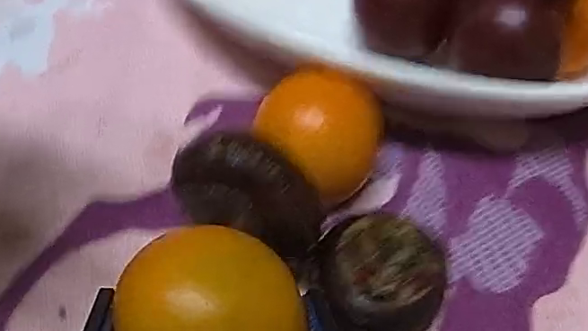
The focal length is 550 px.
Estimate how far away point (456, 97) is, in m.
0.148
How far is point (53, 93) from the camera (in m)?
0.209
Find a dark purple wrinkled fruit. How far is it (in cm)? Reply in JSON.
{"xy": [505, 32], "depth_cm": 14.6}
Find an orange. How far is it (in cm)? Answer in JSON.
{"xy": [211, 325], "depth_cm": 10.1}
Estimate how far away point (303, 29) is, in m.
0.207
